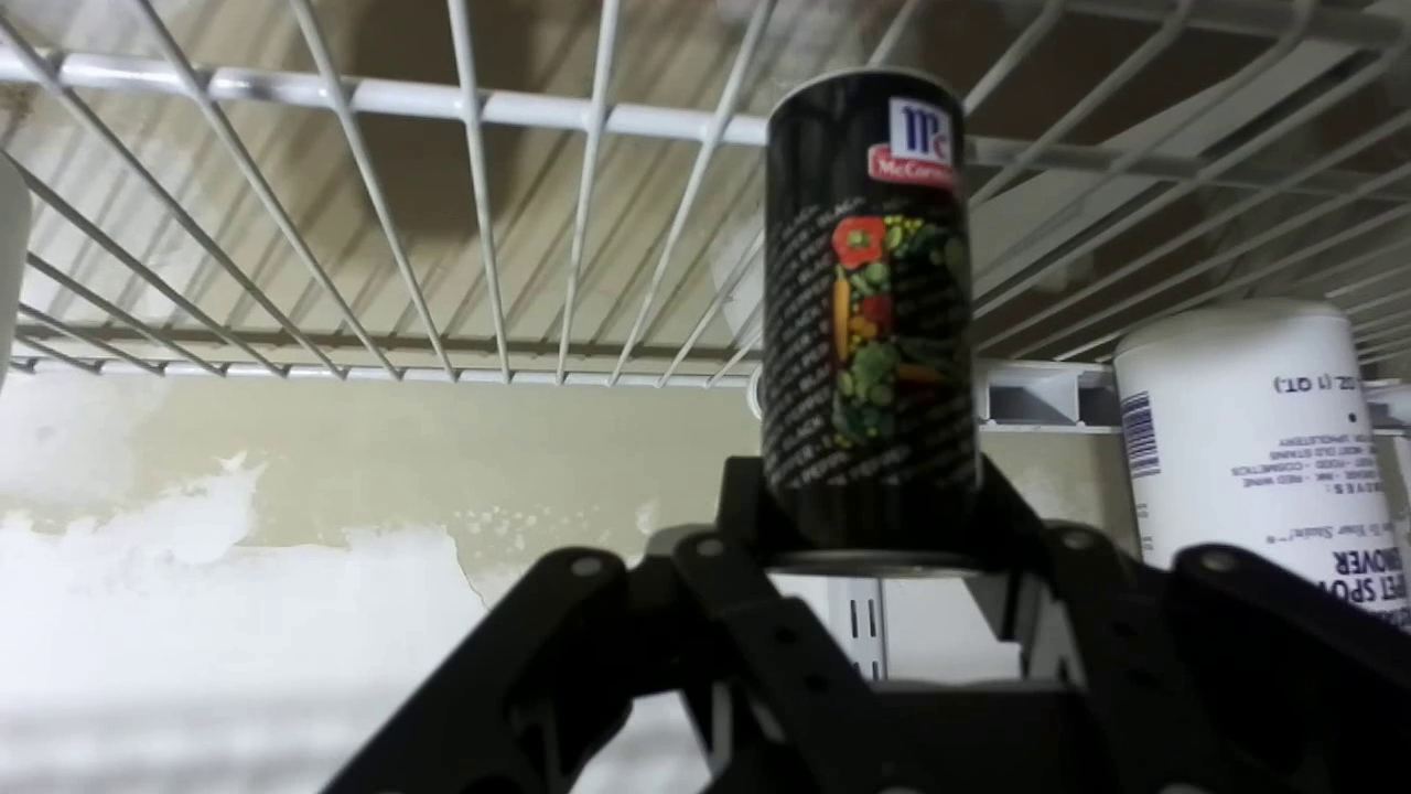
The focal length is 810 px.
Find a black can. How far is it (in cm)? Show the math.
Location: (869, 400)
Edge pixels: (854, 71), (875, 571)
Size in the image = √((875 - 854)² + (571 - 71)²) = 500 px
Actual size ≈ 9.0 cm
Depth = focal length · actual size / size in the image = 810 · 9.0 / 500 = 14.6 cm
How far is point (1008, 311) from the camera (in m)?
0.31
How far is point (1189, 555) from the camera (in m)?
0.12
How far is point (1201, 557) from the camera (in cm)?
12.0
